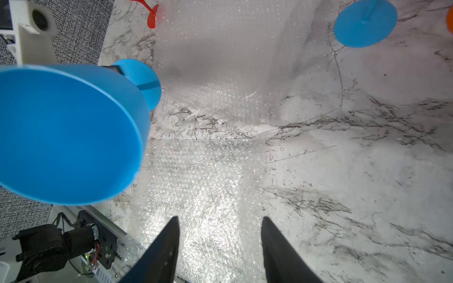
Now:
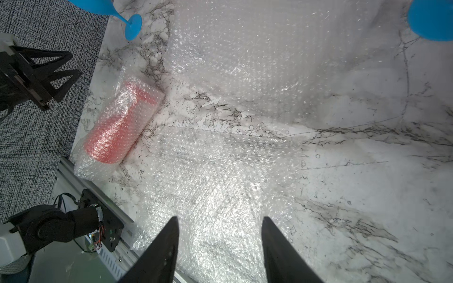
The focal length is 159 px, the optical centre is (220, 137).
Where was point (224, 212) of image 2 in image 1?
[209, 210]
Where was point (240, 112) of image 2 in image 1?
[216, 120]
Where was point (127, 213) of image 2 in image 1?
[122, 227]
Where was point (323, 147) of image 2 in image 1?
[285, 141]
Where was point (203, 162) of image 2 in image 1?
[189, 168]
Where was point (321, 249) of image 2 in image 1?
[293, 230]
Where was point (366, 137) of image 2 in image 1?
[317, 128]
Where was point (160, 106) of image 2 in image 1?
[149, 123]
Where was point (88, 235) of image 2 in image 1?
[84, 255]
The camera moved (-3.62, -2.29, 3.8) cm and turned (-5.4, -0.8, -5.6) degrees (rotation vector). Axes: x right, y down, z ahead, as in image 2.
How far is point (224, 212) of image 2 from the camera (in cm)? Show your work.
Match in image 1: (209, 210)
Lens distortion: small, but non-square pixels can throw off triangulation
Depth: about 28.7 cm
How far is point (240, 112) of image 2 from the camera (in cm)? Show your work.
Match in image 1: (216, 120)
Lens distortion: small
Corrected for the turn = (216, 120) rotated by (5.4, 0.8, 5.6) degrees = (221, 104)
Disparity in x = 221 - 240 = -19 px
Pixels from centre = 221 - 220 = 1 px
Depth = (focal length * move right - pixels from centre * move ahead) / disparity = (159 * (-3.62) - 1 * 3.8) / (-19) = (-575.58 - 3.8) / (-19) = -579.38 / (-19) = 30.5 cm
